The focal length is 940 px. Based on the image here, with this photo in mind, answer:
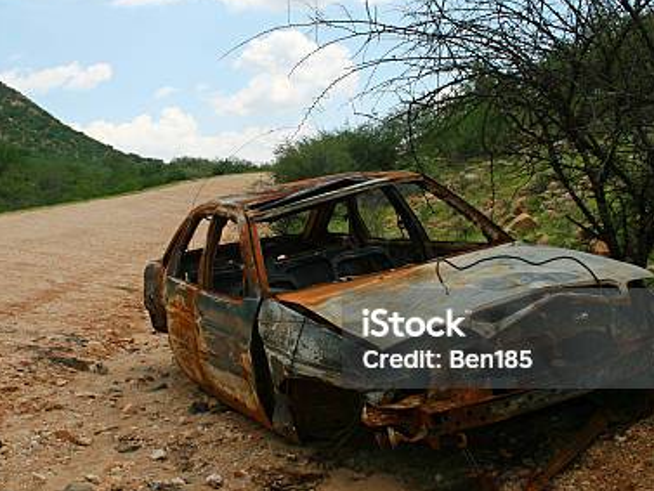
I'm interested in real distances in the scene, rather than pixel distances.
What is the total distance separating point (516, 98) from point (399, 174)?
899 mm

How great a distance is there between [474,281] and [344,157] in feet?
56.2

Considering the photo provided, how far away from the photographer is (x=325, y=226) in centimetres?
747

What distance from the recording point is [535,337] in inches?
184

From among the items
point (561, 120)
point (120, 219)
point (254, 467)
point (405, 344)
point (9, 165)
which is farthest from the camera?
point (9, 165)

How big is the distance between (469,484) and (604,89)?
2467 millimetres

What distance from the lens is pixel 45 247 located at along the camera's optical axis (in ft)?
47.7

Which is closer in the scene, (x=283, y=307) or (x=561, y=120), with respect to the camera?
(x=283, y=307)

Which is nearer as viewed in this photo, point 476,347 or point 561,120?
point 476,347

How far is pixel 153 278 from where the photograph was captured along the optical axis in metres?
6.99

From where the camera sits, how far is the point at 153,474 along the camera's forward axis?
528cm

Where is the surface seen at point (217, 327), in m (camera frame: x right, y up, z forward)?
(-0.66, -0.49, 5.69)

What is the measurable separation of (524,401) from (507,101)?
2214 mm

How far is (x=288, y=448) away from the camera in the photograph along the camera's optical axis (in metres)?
5.42

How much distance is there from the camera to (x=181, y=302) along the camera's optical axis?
630 centimetres

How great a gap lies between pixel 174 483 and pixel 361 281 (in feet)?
5.02

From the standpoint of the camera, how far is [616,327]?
499 centimetres

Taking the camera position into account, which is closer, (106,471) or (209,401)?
(106,471)

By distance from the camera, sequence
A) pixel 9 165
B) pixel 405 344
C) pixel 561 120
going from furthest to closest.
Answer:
pixel 9 165
pixel 561 120
pixel 405 344

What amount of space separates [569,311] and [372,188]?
6.05 ft

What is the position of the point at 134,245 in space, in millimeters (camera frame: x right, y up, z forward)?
(-3286, -3, 15876)

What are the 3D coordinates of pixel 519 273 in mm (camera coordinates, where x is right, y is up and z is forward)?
(1022, -147, 5136)

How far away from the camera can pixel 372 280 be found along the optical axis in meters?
5.42
